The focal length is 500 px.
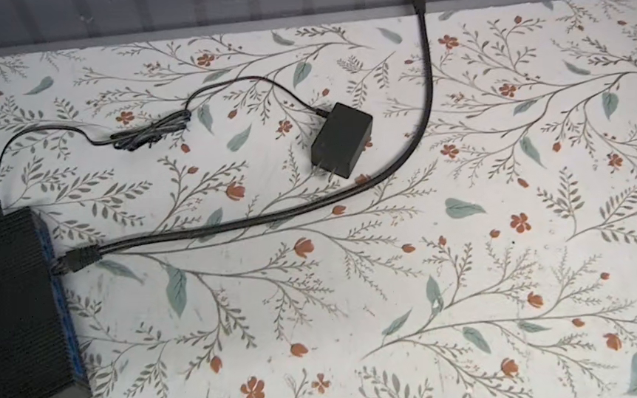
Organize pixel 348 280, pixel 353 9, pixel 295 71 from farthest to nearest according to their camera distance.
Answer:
pixel 353 9
pixel 295 71
pixel 348 280

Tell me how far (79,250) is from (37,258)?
27 millimetres

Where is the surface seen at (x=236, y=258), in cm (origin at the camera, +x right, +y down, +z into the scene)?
(-6.3, 4.3, 37.8)

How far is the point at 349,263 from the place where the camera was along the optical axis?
14.81 inches

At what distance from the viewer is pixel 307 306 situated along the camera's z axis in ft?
1.178

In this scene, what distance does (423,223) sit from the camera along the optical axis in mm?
394

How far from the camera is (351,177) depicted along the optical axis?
1.364ft

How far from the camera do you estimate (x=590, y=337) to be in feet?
1.135

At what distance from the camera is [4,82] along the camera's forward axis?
18.51 inches

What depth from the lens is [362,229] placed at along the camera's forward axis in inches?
15.39

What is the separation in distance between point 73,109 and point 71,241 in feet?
0.421

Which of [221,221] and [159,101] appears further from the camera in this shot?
[159,101]

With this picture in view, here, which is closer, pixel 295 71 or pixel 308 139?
pixel 308 139

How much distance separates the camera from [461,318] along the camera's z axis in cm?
35.4

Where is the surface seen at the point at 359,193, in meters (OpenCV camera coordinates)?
(0.033, -0.004, 0.407)

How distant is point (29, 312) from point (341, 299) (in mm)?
211

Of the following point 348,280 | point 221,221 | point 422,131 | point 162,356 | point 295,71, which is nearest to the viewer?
point 162,356

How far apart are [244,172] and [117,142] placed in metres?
0.108

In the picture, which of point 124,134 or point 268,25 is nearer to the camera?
point 124,134

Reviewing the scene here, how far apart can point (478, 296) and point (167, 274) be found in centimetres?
23.1

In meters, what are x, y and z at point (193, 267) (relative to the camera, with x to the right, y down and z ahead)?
(-0.095, 0.049, 0.375)

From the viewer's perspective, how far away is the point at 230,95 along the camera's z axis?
46.1 cm

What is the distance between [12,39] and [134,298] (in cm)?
32.9
